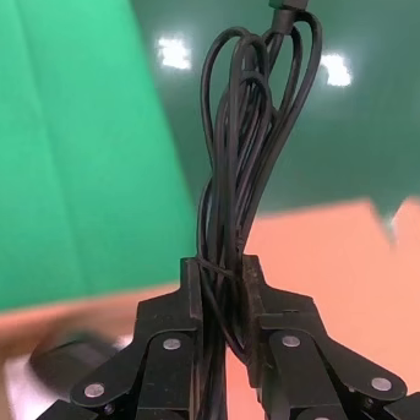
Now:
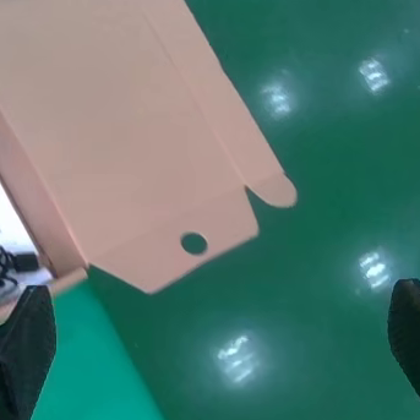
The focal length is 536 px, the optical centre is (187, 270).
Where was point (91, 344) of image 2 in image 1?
out of view
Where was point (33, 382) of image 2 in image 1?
on the gripper
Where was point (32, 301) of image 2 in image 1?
on the gripper
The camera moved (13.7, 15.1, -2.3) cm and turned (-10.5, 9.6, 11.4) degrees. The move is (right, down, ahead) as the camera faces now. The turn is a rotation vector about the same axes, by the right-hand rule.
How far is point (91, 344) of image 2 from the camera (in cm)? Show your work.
In image 1: out of view, so can't triangulate
Depth by eye ≈ 44.4 cm
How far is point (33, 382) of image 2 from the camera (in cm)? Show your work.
In image 1: it moves with the camera, so can't triangulate
Depth by eye ≈ 12.9 cm
